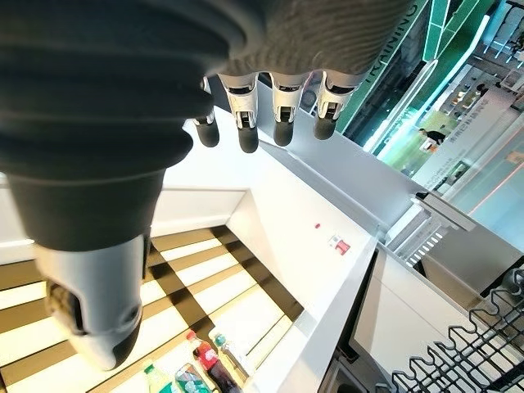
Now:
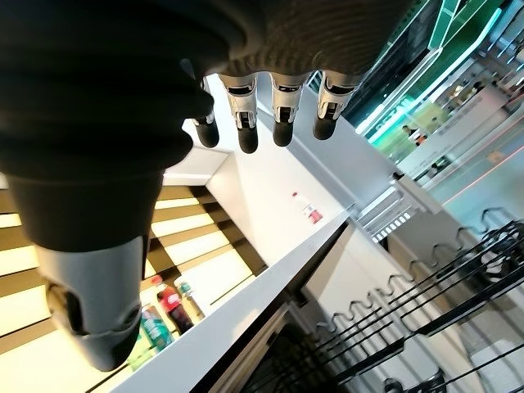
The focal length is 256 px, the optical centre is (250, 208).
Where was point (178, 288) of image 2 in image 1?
[213, 341]
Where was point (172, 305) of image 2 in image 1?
[210, 362]
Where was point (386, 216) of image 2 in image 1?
[417, 238]
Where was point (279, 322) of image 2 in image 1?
[333, 383]
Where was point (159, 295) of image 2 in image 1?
[195, 352]
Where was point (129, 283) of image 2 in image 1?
on the gripper
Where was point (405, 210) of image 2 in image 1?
[436, 230]
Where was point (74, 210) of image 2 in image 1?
on the gripper
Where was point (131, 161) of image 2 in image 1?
on the gripper
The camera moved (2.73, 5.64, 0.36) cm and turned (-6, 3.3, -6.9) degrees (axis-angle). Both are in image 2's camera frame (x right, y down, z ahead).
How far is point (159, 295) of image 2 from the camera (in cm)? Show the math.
Match in image 1: (195, 352)
Lens distortion: small
Without the rotation = (195, 352) rotated by (6, -3.3, 6.9) degrees = (168, 312)
Disparity in y = 312 - 295 = 17 px
Pixels from centre = 312 - 208 = 104 px
Depth = (focal length * move down - pixels from centre * move ahead) / disparity = (256 * 5.64 - 104 * 0.36) / 17 = (1443.84 - 37.44) / 17 = 1406.4 / 17 = 82.7 cm
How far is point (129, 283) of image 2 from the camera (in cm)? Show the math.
Match in image 1: it moves with the camera, so can't triangulate
Depth by eye ≈ 6.9 cm
